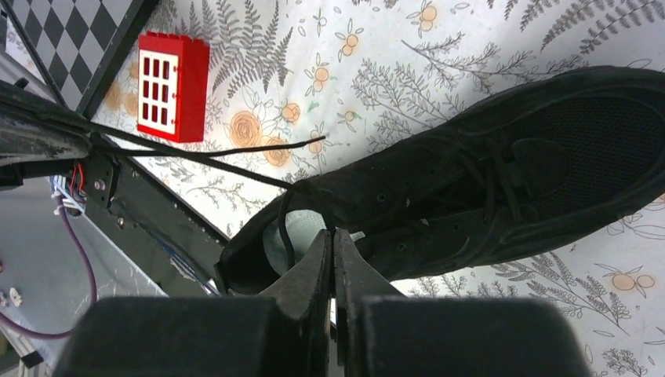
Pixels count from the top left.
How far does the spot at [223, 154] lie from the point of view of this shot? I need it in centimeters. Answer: 34.5 cm.
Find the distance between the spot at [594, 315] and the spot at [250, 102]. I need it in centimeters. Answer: 32.3 cm.
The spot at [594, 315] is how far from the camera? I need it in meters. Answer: 0.227 m.
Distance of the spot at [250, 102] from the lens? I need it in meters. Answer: 0.324 m.
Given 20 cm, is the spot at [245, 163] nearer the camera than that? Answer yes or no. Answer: No.
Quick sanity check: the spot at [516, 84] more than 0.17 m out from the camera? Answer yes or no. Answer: Yes.
